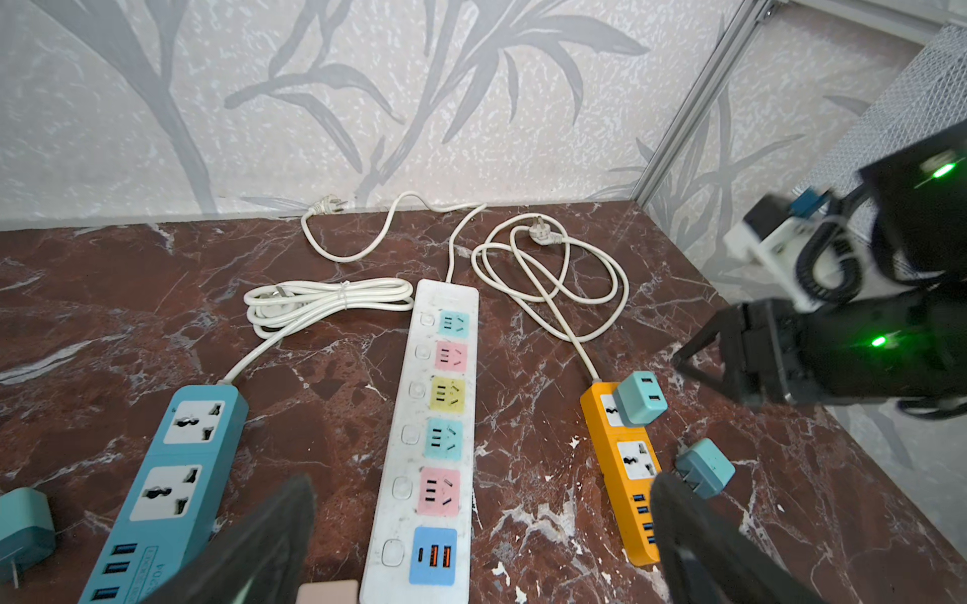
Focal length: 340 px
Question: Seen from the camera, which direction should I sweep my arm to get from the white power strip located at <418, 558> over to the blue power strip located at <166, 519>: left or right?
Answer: Left

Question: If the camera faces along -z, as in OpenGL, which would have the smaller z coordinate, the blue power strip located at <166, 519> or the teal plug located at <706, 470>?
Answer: The teal plug

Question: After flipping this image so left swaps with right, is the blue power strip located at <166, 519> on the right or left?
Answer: Right

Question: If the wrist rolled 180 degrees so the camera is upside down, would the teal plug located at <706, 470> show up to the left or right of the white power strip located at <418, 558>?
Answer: Left

